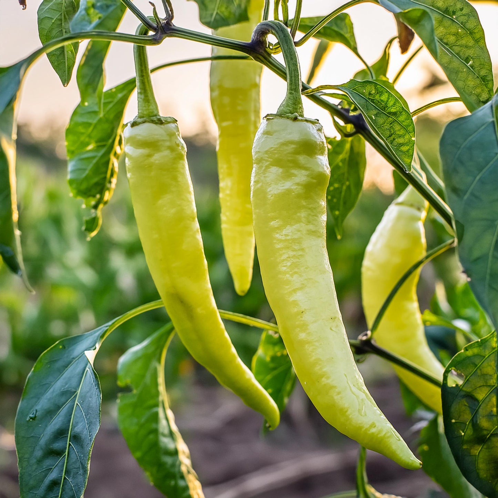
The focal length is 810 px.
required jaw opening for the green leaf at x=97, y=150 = 0.029 m
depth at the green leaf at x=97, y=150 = 0.425 m
